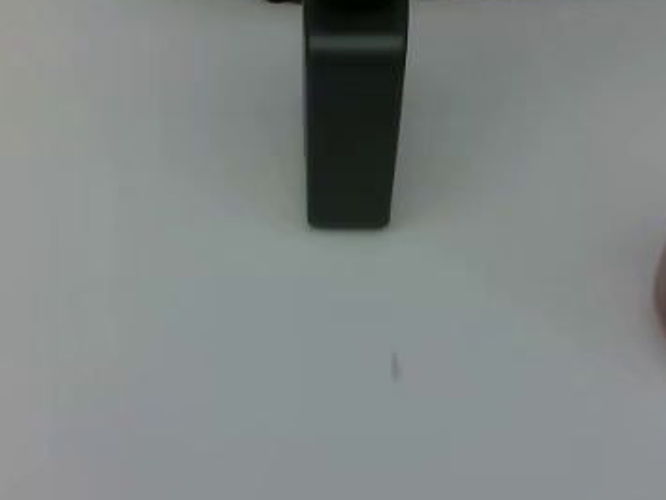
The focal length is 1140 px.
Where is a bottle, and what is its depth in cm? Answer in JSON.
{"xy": [355, 99], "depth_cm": 38.1}
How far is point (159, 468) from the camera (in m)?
0.387
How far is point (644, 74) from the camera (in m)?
0.504
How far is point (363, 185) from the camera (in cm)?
42.4
